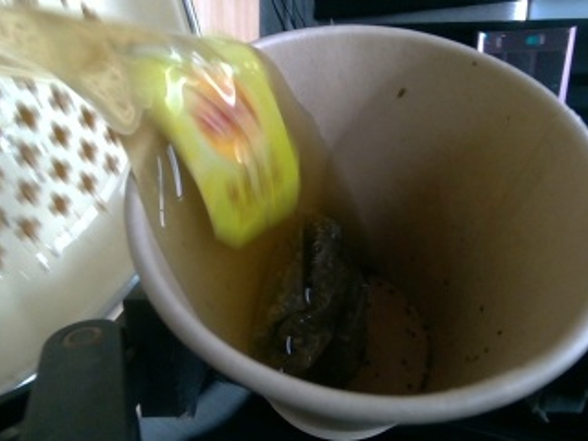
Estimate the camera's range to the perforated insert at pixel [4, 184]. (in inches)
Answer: 4.7 in
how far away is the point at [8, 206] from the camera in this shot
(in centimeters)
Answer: 12.0 cm
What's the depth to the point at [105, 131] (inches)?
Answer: 5.8 in
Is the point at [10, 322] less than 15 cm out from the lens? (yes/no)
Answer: Yes
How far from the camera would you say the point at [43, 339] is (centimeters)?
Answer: 11.4 cm
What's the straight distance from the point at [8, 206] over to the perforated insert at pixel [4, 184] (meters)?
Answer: 0.006 m
